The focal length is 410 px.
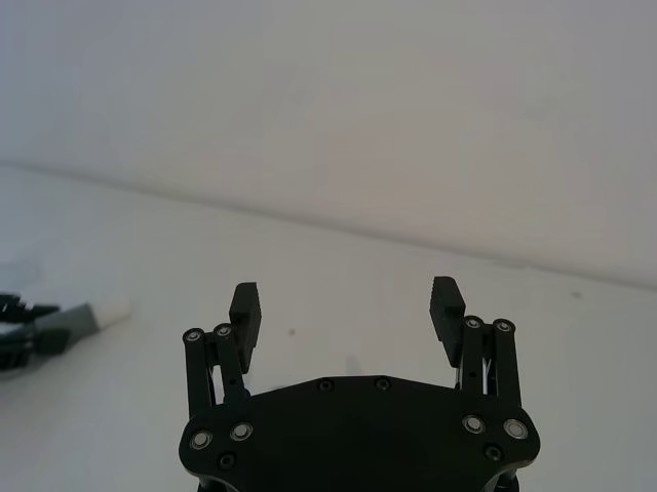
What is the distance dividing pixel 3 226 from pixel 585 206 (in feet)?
2.003

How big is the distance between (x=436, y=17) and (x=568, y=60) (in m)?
0.122

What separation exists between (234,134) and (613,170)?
1.338ft

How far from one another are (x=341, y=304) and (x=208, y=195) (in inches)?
11.08

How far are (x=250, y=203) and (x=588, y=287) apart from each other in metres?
0.401

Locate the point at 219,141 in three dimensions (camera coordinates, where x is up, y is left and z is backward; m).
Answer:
(0.129, 0.138, -0.497)

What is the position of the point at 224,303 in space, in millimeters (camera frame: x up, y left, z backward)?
(-51, 93, -354)

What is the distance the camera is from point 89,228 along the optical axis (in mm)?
435

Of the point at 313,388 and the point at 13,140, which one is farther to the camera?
the point at 13,140

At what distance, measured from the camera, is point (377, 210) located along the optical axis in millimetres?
481

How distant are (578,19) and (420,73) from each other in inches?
5.28

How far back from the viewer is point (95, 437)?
10.10 inches

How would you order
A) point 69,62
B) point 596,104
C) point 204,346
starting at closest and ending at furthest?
point 204,346
point 596,104
point 69,62

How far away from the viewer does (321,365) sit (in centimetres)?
31.2

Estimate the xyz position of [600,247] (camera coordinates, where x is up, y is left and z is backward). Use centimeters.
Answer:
(-0.1, -28.8, -42.7)

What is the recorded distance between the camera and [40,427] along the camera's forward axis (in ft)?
0.848

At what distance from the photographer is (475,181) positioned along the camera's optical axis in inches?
16.96

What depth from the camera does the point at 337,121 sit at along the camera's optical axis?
441 mm

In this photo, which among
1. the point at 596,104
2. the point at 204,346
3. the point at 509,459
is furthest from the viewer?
the point at 596,104

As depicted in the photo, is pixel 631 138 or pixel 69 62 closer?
pixel 631 138

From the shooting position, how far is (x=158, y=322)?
33.3 centimetres

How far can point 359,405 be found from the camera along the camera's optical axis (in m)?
0.110

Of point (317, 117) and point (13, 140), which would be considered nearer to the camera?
point (317, 117)
